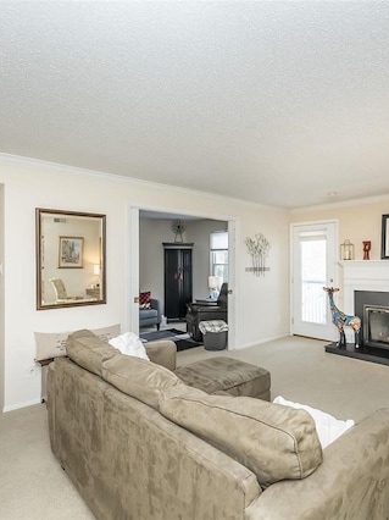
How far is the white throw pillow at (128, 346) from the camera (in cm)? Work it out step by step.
Edges: (108, 342), (146, 352)
True span ≈ 28.5 cm
Span in the image = sqrt((146 - 108)^2 + (352 - 342)^2) = 39 px
Focal length ≈ 340 px
Depth = focal length * true span / span in the image = 340 * 28.5 / 39 = 248.5 cm
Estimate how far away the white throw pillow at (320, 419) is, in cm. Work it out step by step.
Edges: (272, 400), (352, 426)
True span ≈ 34.3 cm
Span in the image = sqrt((352 - 272)^2 + (426 - 400)^2) = 84 px
Depth = focal length * true span / span in the image = 340 * 34.3 / 84 = 138.8 cm
